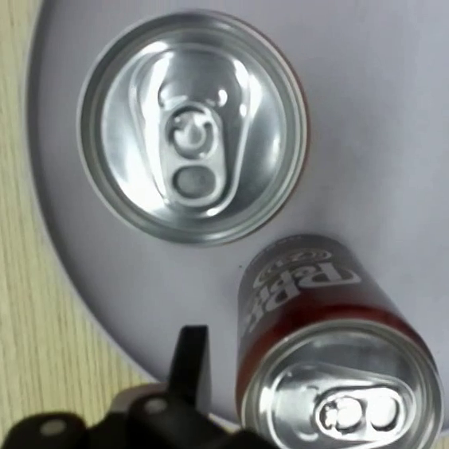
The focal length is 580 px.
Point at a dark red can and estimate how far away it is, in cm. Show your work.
Position in the image: (337, 375)
Edge pixels: (238, 355), (431, 355)
Size in the image = 431 - 238 = 193 px
Physical size ~ 5.2 cm
Distance from the camera = focal length * physical size / size in the image = 580 * 5.2 / 193 = 15.6 cm
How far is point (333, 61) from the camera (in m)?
0.232
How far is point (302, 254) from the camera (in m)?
0.211
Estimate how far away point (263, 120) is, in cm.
13.6
